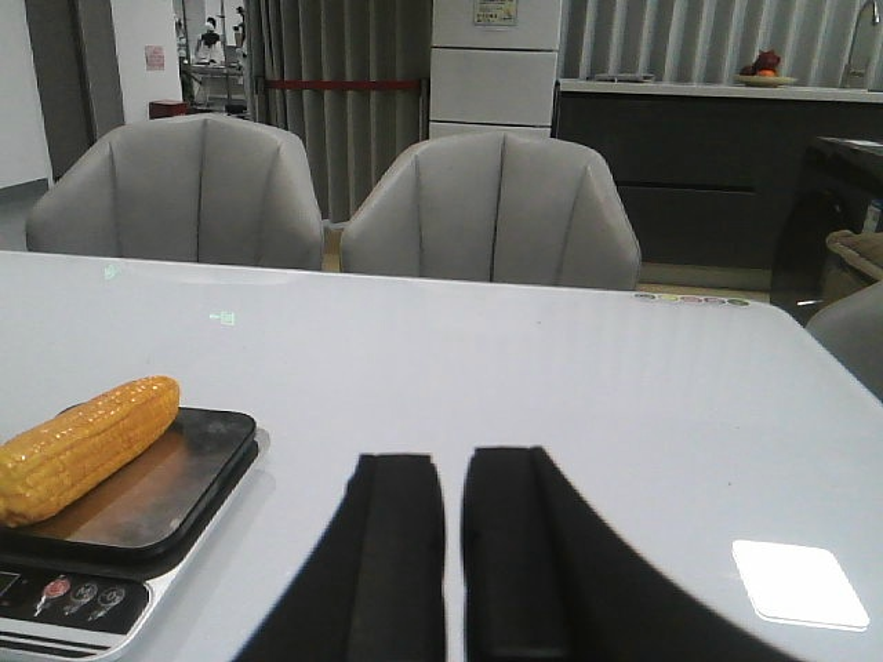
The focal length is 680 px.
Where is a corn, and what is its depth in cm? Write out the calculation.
Pixel: (57, 461)
Edge pixels: (66, 410), (102, 479)
Size in pixels = √((102 - 66)² + (479 - 410)²) = 78 px
True size ≈ 4.4 cm
Depth = focal length · true size / size in pixels = 680 · 4.4 / 78 = 38.4 cm
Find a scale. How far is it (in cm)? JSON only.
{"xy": [87, 573], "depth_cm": 34.4}
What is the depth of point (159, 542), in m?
0.347
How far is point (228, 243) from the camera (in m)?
1.197
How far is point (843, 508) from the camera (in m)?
0.456
